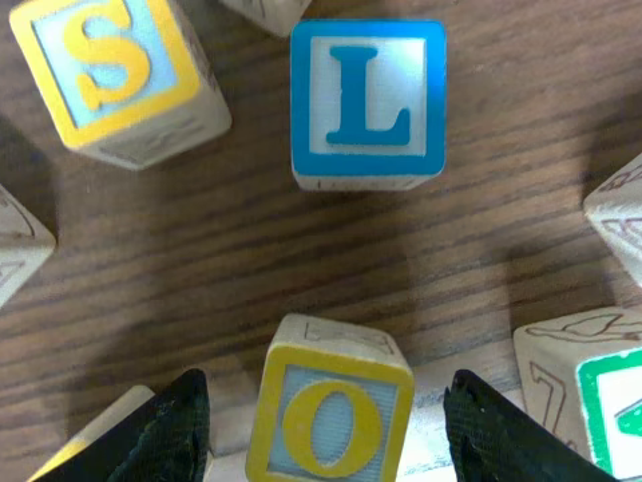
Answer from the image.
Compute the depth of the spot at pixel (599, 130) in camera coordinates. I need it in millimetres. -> The depth is 113 millimetres.
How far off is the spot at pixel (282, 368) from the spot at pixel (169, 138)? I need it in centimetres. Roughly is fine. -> About 6 centimetres, straight-line.
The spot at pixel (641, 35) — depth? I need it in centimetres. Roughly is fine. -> Approximately 11 centimetres.
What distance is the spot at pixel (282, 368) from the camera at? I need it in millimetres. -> 85 millimetres or so.
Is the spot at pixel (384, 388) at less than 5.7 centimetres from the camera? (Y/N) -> N
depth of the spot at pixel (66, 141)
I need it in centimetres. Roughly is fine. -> I'd estimate 8 centimetres.
